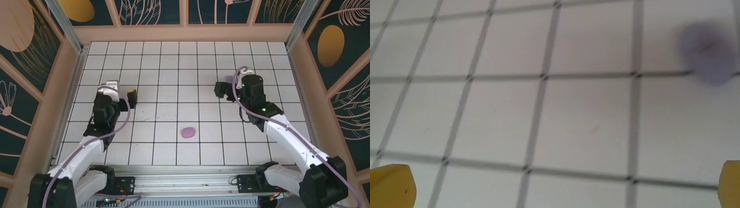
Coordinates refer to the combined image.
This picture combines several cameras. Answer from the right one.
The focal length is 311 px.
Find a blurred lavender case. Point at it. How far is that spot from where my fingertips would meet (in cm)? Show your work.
Where the fingertips would meet: pixel (566, 179), depth: about 9.3 cm
Blurred lavender case: pixel (708, 52), depth: about 26.5 cm
Forward = object depth - fingertip depth = 26.5 - 9.3 = 17.2 cm
Right of the fingertips: about 12.7 cm
Down from the fingertips: about -4.5 cm
Total distance = sqrt(forward^2 + right^2 + down^2) = sqrt(17.2^2 + 12.7^2 + (-4.5)^2) = 21.8 cm
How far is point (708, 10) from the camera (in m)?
0.314
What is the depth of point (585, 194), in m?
0.270
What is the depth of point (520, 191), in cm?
29.1
